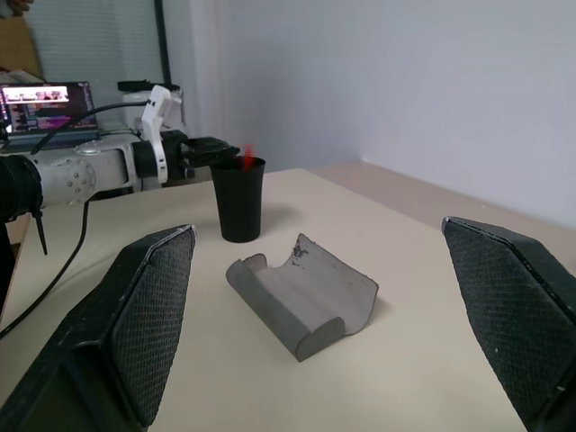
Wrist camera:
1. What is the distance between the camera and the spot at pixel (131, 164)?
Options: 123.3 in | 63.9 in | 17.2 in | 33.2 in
17.2 in
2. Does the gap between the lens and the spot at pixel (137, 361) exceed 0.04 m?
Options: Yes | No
Yes
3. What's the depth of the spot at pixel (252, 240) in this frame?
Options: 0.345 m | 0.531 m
0.531 m
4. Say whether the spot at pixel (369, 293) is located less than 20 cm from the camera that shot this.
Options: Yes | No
No
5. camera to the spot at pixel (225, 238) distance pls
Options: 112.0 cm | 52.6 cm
52.6 cm
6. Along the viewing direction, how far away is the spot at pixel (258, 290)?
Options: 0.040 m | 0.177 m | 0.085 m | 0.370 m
0.370 m
